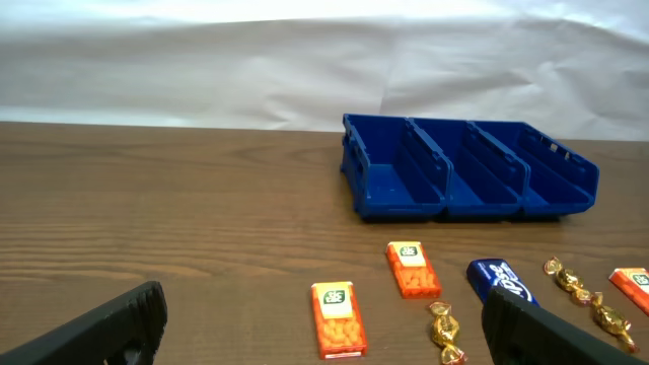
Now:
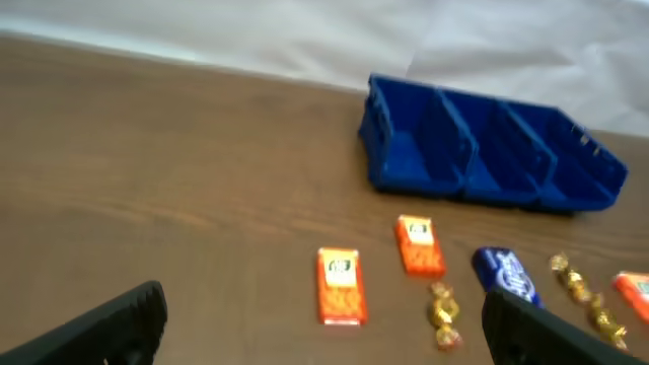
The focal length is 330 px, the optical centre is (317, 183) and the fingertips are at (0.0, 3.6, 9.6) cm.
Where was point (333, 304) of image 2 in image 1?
[331, 337]
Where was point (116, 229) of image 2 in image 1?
[106, 290]
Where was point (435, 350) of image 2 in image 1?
out of view
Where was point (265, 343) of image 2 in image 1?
out of view
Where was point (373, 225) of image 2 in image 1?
[364, 255]
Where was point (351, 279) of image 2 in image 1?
[347, 309]
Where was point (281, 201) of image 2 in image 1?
[271, 243]
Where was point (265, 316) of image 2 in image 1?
[264, 358]
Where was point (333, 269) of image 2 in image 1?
[327, 301]
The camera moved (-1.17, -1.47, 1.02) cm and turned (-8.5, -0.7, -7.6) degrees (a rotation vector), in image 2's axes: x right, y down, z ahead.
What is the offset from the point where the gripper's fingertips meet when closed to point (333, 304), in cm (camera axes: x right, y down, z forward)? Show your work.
In image 1: (331, 337)
Lens distortion: small
With the camera's turn undone = (331, 337) rotated by (8.5, 0.7, 7.6) degrees = (318, 282)
Shift in y = 282 − 304 = -22 px
Pixels from centre = 282 − 183 = 99 px
Depth = (focal length × move down − pixels from centre × move ahead) ÷ shift = (330 × (-1.47) − 99 × 1.02) ÷ (-22) = (-485.1 − 100.98) ÷ (-22) = -586.08 ÷ (-22) = 26.6 cm
Right of the camera = (x − centre x) × depth ÷ focal length = (333 − 317) × 26.6 ÷ 330 = 1.3 cm
Down from the camera = (y − centre y) × depth ÷ focal length = (304 − 183) × 26.6 ÷ 330 = 9.8 cm
From the fingertips = (right, down, depth) − fingertips = (1.3, 9.8, 26.6) − (0.0, 3.6, 9.6) = (1.3, 6.2, 17.0) cm
Between the fingers? no
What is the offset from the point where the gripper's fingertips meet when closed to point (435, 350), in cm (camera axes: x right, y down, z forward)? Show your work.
In image 1: out of view, so can't triangulate
Depth by eye ≈ 25.5 cm
Right of the camera = (x − centre x) × depth ÷ focal length = (435 − 317) × 25.5 ÷ 330 = 9.1 cm
Down from the camera = (y − centre y) × depth ÷ focal length = (350 − 183) × 25.5 ÷ 330 = 12.9 cm
From the fingertips = (right, down, depth) − fingertips = (9.1, 12.9, 25.5) − (0.0, 3.6, 9.6) = (9.1, 9.3, 15.9) cm
Between the fingers? no
